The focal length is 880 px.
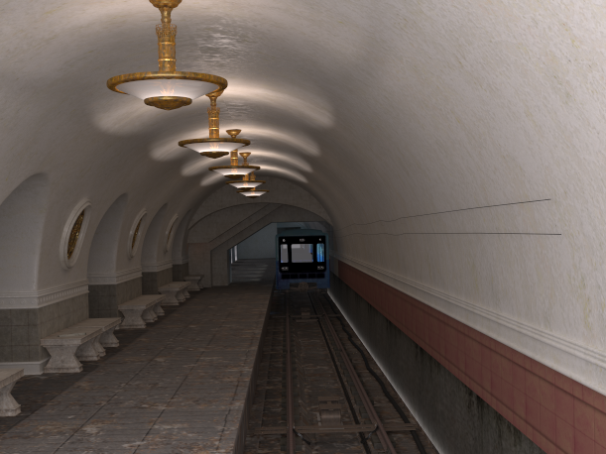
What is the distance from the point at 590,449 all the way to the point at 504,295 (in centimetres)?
221

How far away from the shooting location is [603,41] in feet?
12.7

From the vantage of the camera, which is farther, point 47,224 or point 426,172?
point 47,224

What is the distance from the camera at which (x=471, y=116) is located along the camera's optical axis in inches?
257

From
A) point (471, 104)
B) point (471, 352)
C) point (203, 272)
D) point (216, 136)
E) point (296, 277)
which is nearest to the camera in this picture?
point (471, 104)

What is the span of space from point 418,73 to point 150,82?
83.5 inches

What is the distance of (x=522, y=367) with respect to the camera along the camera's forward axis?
7217mm

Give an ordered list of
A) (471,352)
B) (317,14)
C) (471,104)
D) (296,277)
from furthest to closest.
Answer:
(296,277)
(471,352)
(317,14)
(471,104)

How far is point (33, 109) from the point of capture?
937 cm

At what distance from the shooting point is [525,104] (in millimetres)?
5317

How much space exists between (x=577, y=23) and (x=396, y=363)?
1296 cm

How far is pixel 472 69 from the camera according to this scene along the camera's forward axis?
5.75 m

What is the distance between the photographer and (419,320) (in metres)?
12.8

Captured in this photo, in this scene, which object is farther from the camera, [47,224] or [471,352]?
[47,224]

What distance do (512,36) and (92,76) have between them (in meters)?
5.98

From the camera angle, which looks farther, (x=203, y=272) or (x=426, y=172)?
(x=203, y=272)

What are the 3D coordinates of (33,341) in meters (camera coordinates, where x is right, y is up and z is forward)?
(-3.96, -1.68, 12.84)

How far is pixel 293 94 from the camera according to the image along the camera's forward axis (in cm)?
1164

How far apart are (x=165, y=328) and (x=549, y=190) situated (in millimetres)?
14050

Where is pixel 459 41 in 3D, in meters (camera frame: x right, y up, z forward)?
(0.98, 1.16, 5.52)

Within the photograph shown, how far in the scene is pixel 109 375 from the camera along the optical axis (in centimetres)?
1261

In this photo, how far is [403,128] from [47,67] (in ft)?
11.7

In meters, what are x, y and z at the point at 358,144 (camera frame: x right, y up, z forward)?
(0.78, 1.17, 12.45)
